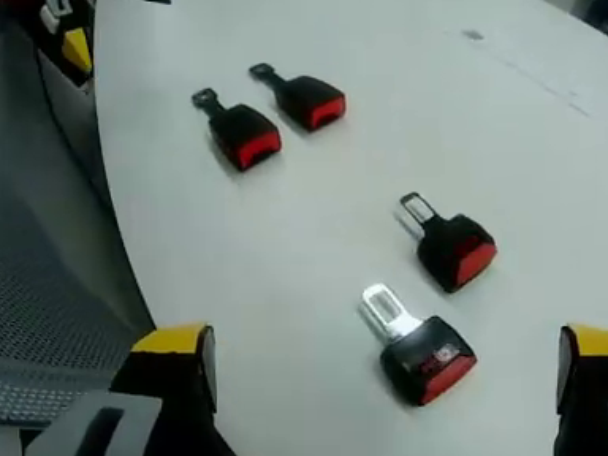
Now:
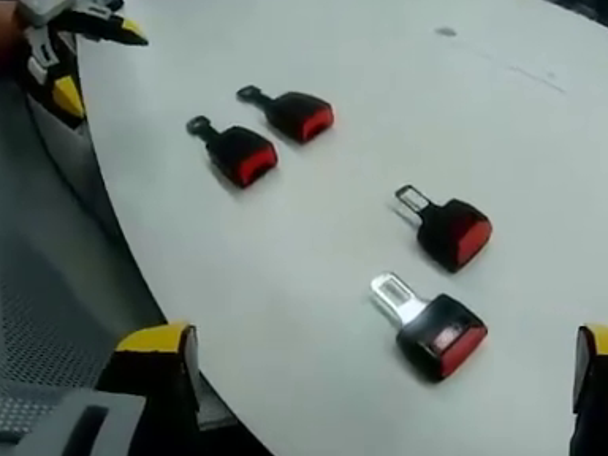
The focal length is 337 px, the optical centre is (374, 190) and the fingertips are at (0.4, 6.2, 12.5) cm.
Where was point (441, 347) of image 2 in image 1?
[426, 372]
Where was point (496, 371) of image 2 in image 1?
[482, 399]
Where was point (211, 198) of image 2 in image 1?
[208, 179]
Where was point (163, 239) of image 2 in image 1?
[153, 216]
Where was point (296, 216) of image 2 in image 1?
[294, 209]
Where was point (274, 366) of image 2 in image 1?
[251, 368]
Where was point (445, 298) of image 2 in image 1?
[437, 320]
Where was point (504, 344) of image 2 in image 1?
[492, 375]
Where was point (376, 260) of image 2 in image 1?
[371, 269]
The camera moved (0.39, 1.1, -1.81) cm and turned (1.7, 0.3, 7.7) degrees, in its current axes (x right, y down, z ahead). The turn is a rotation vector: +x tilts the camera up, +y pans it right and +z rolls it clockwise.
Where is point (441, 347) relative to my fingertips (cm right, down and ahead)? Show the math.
Match in image 1: (426, 372)
Lens distortion: too large to triangulate
Depth by eye ≈ 20.9 cm
Right of the camera ≈ 4.6 cm
Down from the camera ≈ 10.8 cm
From the fingertips = (right, down, depth) − fingertips = (4.6, 10.8, 20.9) − (0.4, 6.2, 12.5) = (4.2, 4.6, 8.4) cm
Is that point where the fingertips would close? no
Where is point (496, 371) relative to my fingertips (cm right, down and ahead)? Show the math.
Match in image 1: (482, 399)
Lens distortion: too large to triangulate
Depth by eye ≈ 21.7 cm
Right of the camera ≈ 9.3 cm
Down from the camera ≈ 13.8 cm
From the fingertips = (right, down, depth) − fingertips = (9.3, 13.8, 21.7) − (0.4, 6.2, 12.5) = (8.9, 7.6, 9.2) cm
Is that point where the fingertips would close? no
